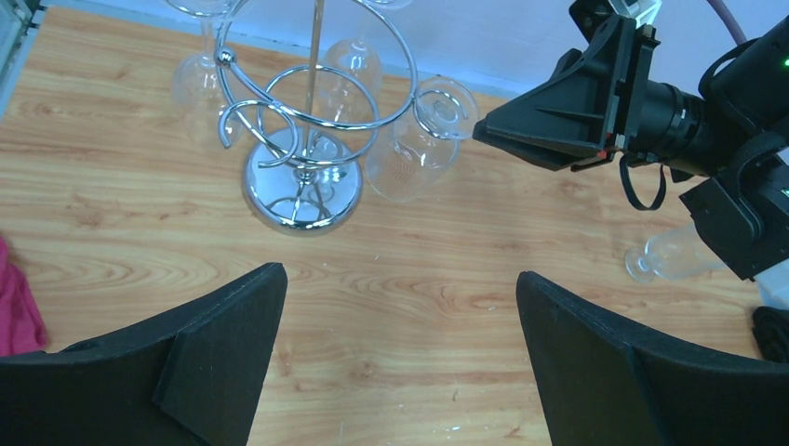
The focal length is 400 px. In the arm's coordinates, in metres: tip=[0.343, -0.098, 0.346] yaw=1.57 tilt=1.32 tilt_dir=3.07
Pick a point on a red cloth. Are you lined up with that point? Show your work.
Red cloth: pixel (23, 334)
Spot straight below the gripper: (315, 365)
Offset right in the image ≈ -0.265 m
Offset up in the image ≈ 0.011 m
Image right, in the arm's axes = (cos(yaw), sin(yaw)) = (cos(1.57), sin(1.57)) = (0.001, 1.000)
Image up, in the arm's axes = (-sin(yaw), cos(yaw)) = (-1.000, 0.001)
Move = offset right × image right + offset up × image up = -0.265 × (0.001, 1.000) + 0.011 × (-1.000, 0.001) = (-0.011, -0.265) m
New position = tip + move = (0.343, -0.098) + (-0.011, -0.265) = (0.332, -0.363) m
Distance to move = √((-0.011)² + (-0.265)²) = 0.265 m
Lined up (within 0.02 m)? 0.265 ≥ 0.02, so no
